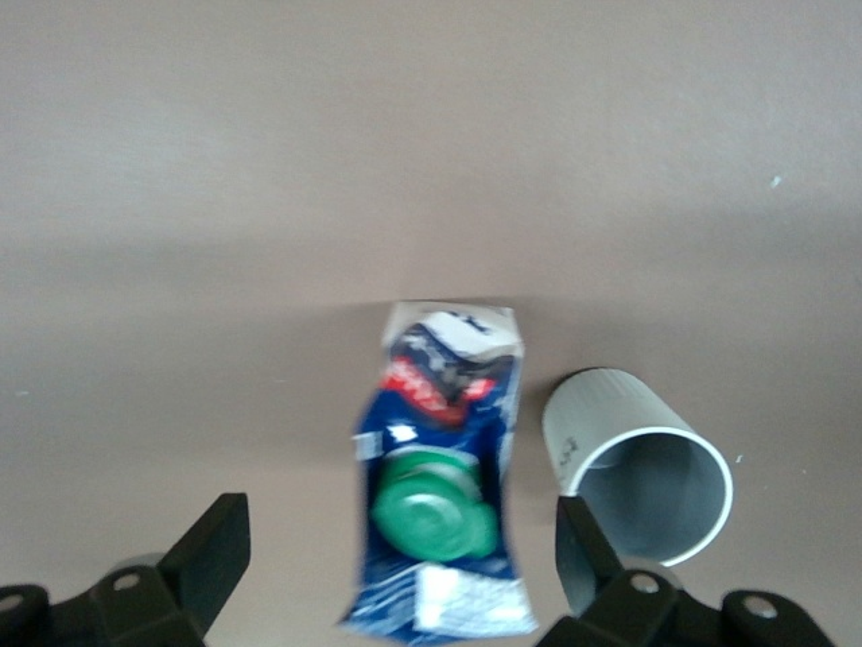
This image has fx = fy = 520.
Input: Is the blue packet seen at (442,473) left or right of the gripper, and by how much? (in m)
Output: right 0.013 m
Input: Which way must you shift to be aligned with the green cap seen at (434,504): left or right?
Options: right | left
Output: right
